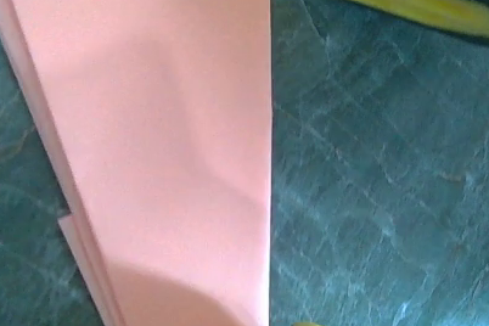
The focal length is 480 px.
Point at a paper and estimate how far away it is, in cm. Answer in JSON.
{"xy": [134, 31], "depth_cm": 8.1}
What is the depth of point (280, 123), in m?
0.100
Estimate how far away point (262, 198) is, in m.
0.096
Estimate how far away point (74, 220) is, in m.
0.076
